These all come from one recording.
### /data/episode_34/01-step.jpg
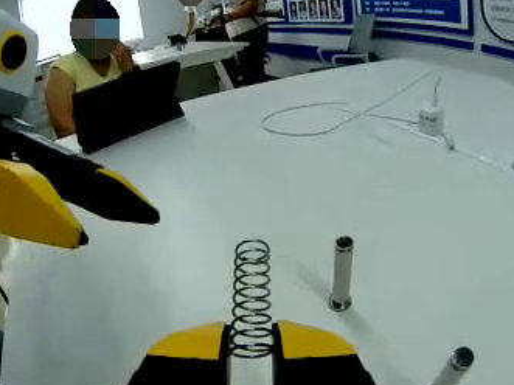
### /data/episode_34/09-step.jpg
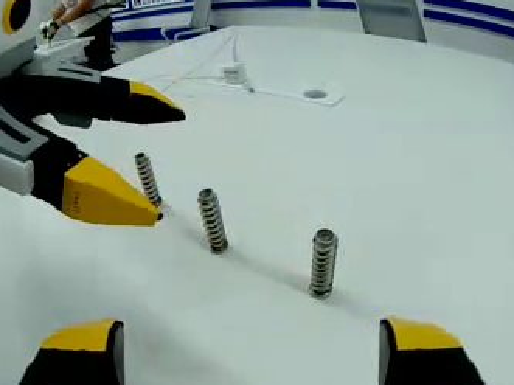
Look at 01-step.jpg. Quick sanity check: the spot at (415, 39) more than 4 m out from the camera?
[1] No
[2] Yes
1
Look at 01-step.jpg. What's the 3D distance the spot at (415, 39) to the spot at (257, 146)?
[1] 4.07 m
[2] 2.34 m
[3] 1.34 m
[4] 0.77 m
2
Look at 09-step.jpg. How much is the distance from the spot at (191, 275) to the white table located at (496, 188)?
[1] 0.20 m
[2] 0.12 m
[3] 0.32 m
3
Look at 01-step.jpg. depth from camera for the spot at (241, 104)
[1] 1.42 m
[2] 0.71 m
2
